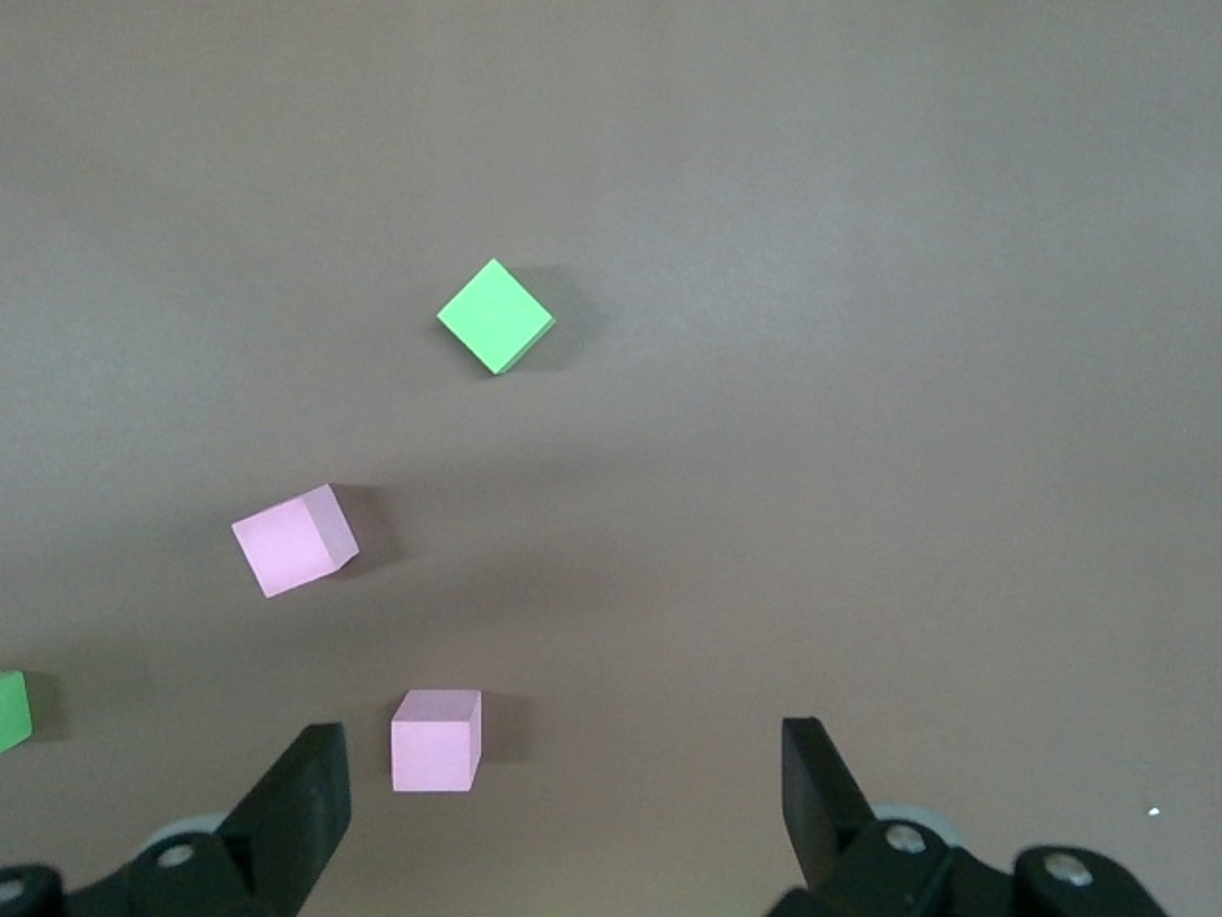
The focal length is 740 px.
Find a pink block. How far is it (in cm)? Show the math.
Pixel: (294, 543)
Endpoints: (281, 505), (314, 580)
Size in the image = sqrt((314 - 281)**2 + (580 - 505)**2) = 82 px
True size ~ 6.2 cm
Depth = focal length * true size / size in the image = 740 * 6.2 / 82 = 56.0 cm
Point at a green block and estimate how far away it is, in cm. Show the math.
Pixel: (493, 316)
Endpoints: (465, 287), (527, 349)
Size in the image = sqrt((527 - 465)**2 + (349 - 287)**2) = 88 px
True size ~ 6.4 cm
Depth = focal length * true size / size in the image = 740 * 6.4 / 88 = 53.8 cm
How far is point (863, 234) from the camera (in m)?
0.592
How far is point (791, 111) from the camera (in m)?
0.579
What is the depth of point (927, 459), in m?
0.617
